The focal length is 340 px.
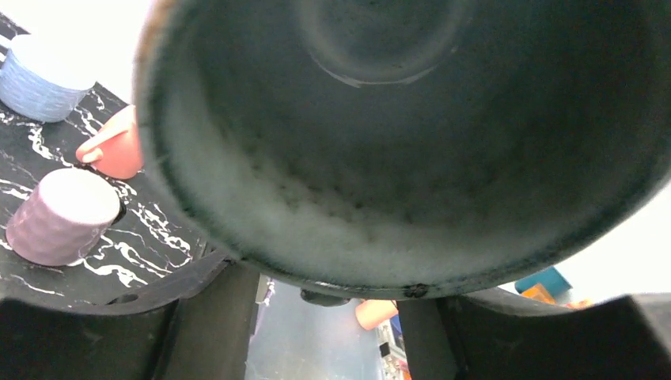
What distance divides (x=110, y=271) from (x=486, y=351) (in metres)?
0.51

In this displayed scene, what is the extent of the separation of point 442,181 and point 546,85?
0.03 metres

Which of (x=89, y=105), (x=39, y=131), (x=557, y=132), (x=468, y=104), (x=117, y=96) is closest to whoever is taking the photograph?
(x=557, y=132)

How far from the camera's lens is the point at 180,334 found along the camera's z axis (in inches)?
2.57

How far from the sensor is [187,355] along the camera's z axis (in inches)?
2.70

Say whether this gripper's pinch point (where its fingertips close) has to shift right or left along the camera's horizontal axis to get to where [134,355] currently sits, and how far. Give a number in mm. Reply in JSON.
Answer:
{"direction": "left", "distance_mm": 29}

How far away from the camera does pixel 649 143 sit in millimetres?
55

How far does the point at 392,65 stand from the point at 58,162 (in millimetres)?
560

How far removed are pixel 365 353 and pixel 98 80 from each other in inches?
32.14

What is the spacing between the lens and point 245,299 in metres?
0.12

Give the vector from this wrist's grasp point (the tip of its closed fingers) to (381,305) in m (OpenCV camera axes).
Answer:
(0.131, 0.258, 0.689)

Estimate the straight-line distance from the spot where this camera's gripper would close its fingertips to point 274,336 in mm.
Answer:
519

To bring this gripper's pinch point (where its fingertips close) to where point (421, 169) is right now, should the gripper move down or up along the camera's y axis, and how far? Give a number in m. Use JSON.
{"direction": "up", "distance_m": 0.025}

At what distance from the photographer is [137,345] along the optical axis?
5.2 cm

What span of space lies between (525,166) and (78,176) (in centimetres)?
47.0

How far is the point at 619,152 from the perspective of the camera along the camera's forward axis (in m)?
0.06

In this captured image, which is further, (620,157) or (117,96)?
(117,96)

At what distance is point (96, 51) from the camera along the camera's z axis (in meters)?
0.66

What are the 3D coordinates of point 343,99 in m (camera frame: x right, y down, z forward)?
(0.005, -0.032, 0.116)

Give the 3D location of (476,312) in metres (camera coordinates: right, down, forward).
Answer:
(0.027, 0.022, 0.062)

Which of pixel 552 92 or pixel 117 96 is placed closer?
pixel 552 92

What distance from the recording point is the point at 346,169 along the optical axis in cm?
10.4

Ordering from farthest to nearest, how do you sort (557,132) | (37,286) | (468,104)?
1. (37,286)
2. (468,104)
3. (557,132)

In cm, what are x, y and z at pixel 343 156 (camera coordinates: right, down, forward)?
(0.4, -1.2, 10.7)

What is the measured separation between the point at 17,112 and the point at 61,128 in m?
0.06

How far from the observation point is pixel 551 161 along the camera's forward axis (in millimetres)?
77

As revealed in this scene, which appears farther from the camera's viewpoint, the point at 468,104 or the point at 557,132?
the point at 468,104
